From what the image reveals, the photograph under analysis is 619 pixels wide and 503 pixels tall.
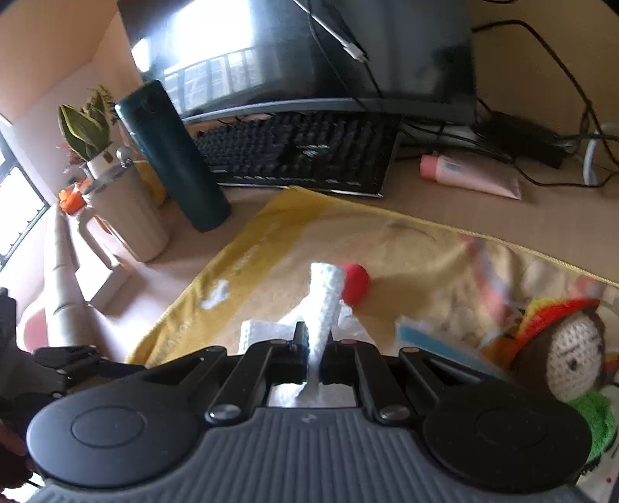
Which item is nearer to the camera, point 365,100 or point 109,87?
point 365,100

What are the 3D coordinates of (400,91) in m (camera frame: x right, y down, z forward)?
(0.093, -0.168, 0.244)

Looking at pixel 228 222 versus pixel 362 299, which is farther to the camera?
pixel 228 222

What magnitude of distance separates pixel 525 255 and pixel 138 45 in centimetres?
79.9

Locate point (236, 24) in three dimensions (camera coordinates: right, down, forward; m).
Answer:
(-0.100, -0.326, 0.291)

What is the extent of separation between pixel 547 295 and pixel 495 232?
0.274ft

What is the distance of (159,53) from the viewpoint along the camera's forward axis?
0.42 m

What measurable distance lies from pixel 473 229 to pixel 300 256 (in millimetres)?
176

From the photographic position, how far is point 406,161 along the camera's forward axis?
0.34 m

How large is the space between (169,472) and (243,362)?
44 millimetres

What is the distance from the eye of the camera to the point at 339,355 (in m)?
0.09

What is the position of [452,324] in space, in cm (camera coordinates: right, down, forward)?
(10.9, 4.9, 19.5)

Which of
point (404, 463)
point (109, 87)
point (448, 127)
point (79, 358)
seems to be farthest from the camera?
point (109, 87)

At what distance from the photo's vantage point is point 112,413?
45 millimetres

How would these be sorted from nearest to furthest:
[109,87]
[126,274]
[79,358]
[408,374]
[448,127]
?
[408,374], [79,358], [448,127], [126,274], [109,87]

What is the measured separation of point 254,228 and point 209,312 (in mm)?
118

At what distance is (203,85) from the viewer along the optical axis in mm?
423

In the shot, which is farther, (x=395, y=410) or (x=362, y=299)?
(x=362, y=299)

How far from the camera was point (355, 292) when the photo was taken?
0.716ft

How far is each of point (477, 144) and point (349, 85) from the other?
0.592ft

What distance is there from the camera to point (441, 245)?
0.25 metres

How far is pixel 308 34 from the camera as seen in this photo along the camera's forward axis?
9.97 inches

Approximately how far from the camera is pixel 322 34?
0.804 feet
